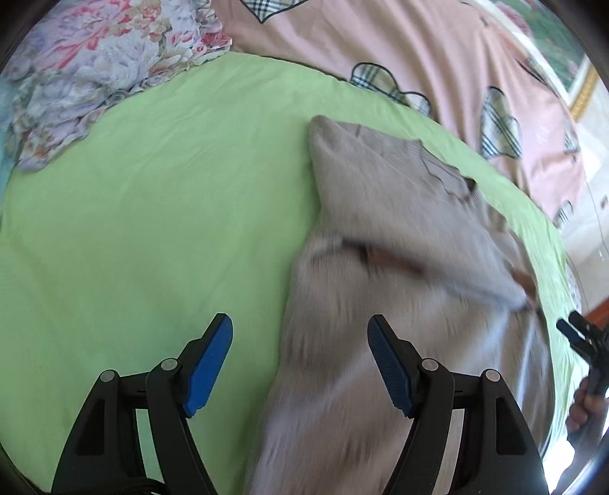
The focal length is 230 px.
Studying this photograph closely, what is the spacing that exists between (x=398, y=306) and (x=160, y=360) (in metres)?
0.171

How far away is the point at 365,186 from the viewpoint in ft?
0.707

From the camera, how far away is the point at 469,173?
38.3cm

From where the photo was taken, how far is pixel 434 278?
202 millimetres

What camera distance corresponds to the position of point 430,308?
186 millimetres

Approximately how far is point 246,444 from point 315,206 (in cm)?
19.0

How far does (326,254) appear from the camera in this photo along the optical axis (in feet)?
0.596

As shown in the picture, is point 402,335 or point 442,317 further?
point 442,317

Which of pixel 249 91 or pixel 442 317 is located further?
pixel 249 91

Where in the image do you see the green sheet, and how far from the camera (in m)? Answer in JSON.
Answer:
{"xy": [152, 198], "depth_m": 0.160}

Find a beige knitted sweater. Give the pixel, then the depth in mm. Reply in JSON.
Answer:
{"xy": [399, 236], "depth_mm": 193}

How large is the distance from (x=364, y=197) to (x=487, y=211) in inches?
13.24

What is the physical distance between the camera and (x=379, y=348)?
0.308 ft

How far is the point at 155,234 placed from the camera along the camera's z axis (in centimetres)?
14.7

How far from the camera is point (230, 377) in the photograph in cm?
11.9

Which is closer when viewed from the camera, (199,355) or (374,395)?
(199,355)

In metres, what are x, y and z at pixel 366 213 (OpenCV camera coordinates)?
(0.057, -0.036, 0.192)

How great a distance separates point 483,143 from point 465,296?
1.540ft

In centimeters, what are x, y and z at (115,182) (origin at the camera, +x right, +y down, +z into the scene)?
(-16.2, -6.5, 15.3)
